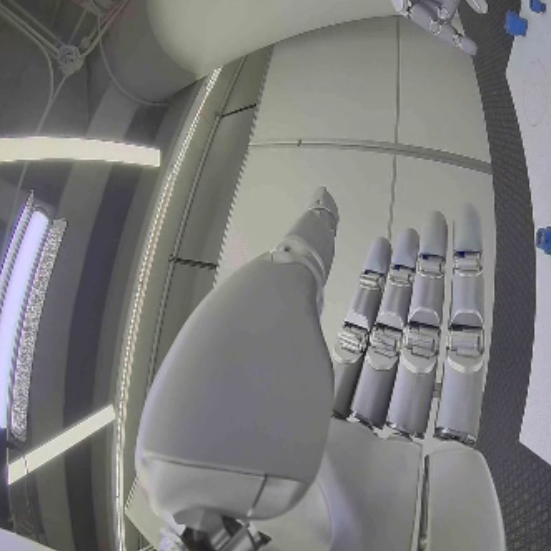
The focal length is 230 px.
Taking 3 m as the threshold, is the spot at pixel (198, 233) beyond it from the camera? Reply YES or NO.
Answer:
NO
